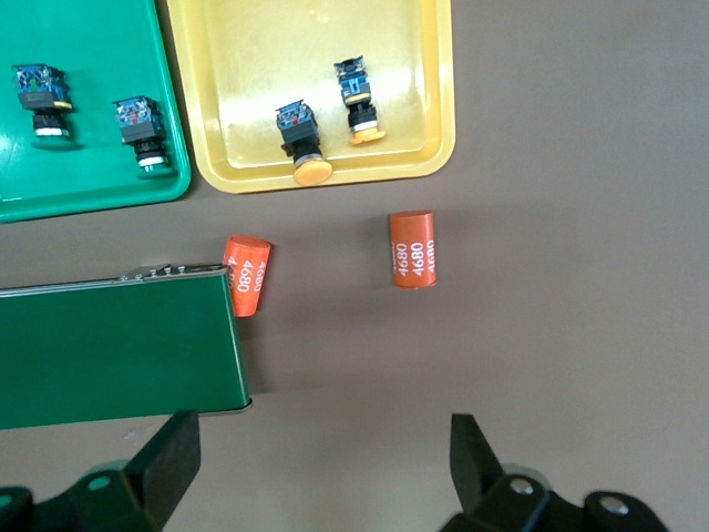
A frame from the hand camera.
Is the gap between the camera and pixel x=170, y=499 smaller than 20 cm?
yes
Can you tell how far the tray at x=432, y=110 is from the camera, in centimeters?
44.1 cm
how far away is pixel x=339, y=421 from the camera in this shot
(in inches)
21.5 in
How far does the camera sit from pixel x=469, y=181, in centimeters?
46.9 cm
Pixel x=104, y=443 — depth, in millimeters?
552 mm
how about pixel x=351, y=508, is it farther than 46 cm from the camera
yes
